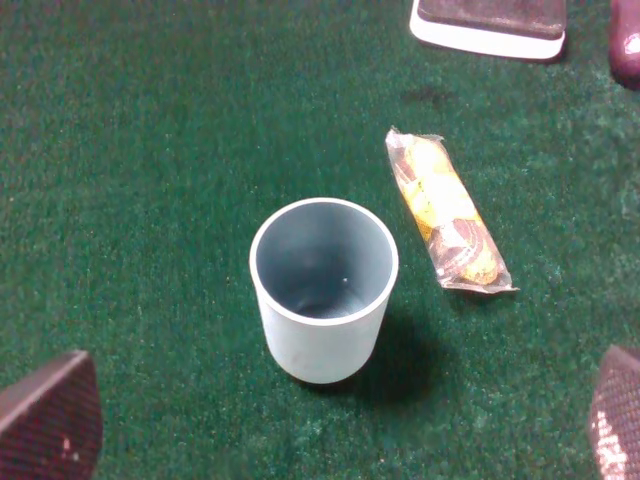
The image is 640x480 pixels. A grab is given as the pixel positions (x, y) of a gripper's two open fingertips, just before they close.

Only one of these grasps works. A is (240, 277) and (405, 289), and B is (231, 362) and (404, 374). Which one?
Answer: A

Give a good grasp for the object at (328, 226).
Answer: [[237, 278], [408, 290]]

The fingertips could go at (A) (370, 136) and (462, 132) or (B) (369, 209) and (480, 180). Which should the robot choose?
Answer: B

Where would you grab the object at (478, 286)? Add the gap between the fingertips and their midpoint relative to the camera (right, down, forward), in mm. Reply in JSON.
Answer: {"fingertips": [[393, 226], [479, 210]], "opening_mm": 64, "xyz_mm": [78, -18, 426]}

